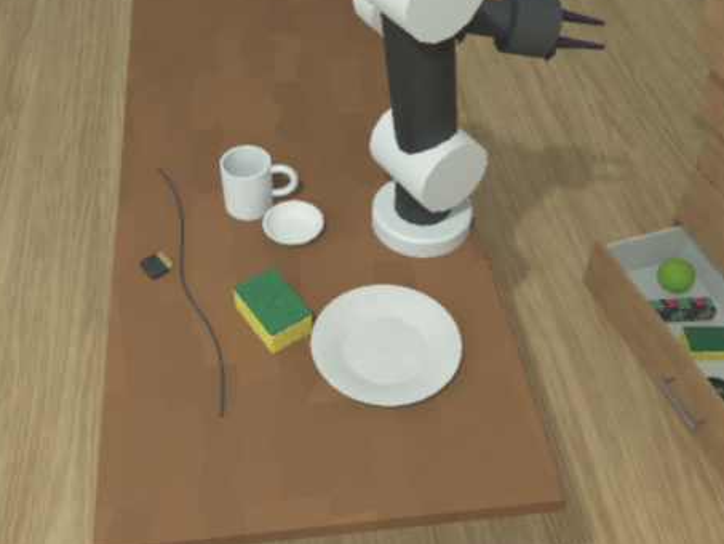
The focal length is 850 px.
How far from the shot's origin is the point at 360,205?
1.23 m

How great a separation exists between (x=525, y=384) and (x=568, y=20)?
1.624 feet

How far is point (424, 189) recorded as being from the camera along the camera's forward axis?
3.458 feet

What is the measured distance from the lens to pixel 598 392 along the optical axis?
1.91 metres

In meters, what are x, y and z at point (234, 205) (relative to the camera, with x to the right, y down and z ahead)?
(-0.181, -0.094, 1.187)

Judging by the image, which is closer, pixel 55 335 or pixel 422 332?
pixel 422 332

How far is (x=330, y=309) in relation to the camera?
1.07 metres

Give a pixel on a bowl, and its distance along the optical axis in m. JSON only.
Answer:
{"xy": [293, 223], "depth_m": 1.193}

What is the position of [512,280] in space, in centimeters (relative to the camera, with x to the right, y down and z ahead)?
(36.9, 2.1, 212.5)

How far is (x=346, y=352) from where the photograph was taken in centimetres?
104.6

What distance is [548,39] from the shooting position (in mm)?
1108

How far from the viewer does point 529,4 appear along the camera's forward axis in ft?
3.58

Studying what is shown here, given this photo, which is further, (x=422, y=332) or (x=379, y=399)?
(x=422, y=332)

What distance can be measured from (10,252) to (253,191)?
1.26 m

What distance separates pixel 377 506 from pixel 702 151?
1313 mm

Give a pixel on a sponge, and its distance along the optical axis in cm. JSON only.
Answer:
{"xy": [272, 309], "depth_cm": 104.1}

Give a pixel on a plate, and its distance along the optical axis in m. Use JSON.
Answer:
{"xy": [385, 344], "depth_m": 1.055}

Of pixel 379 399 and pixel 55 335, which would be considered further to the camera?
pixel 55 335

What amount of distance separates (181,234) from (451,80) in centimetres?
43.8

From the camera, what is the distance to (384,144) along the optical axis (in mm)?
1092
